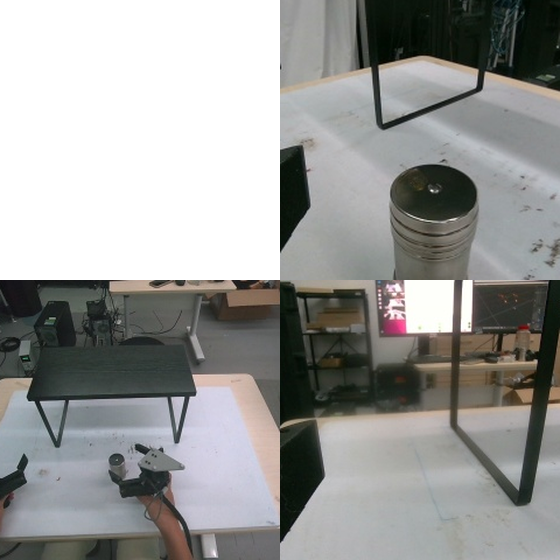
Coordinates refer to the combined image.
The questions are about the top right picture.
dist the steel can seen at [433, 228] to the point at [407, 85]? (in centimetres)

38.3 centimetres.

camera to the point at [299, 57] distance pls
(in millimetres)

1573 millimetres.

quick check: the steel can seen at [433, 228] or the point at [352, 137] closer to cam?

The steel can seen at [433, 228].

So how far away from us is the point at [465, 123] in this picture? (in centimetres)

35.5 centimetres.

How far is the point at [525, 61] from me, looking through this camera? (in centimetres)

232.9 centimetres.

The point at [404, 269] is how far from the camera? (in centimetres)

13.5 centimetres.

